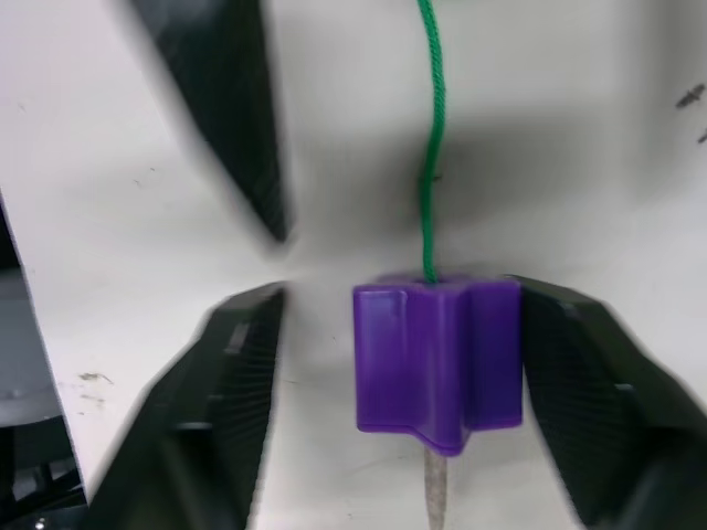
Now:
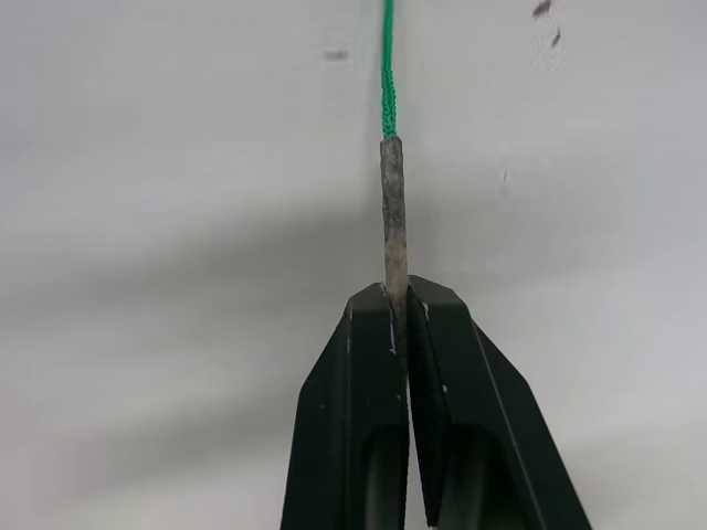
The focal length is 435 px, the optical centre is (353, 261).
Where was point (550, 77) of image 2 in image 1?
[692, 184]
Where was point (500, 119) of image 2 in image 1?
[620, 240]
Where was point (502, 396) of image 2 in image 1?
on the gripper
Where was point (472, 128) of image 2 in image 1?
[583, 253]
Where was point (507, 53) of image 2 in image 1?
[636, 159]
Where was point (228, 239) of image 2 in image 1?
[319, 367]
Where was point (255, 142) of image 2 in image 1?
[345, 274]
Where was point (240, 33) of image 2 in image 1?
[330, 161]
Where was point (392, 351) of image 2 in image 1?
on the gripper
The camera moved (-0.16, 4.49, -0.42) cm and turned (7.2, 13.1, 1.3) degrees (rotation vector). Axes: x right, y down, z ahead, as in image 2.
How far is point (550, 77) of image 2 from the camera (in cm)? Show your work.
In image 1: (692, 184)
Lens distortion: small
With the camera's turn undone = (692, 184) rotated by (-7.2, -13.1, -1.3) degrees = (550, 240)
Parallax in y = 240 - 77 = 163 px
Pixels from centre = 240 - 261 = -21 px
Depth = (focal length × move down - pixels from centre × move ahead) / parallax = (435 × 4.49 - (-21) × (-0.42)) / 163 = (1953.15 - 8.82) / 163 = 1944.33 / 163 = 11.9 cm
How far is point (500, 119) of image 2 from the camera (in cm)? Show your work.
In image 1: (620, 240)
Lens distortion: small
With the camera's turn undone = (620, 240) rotated by (-7.2, -13.1, -1.3) degrees = (498, 290)
Parallax in y = 290 - 119 = 171 px
Pixels from centre = 290 - 261 = 29 px
Depth = (focal length × move down - pixels from centre × move ahead) / parallax = (435 × 4.49 - 29 × (-0.42)) / 171 = (1953.15 - (-12.18)) / 171 = 1965.33 / 171 = 11.5 cm
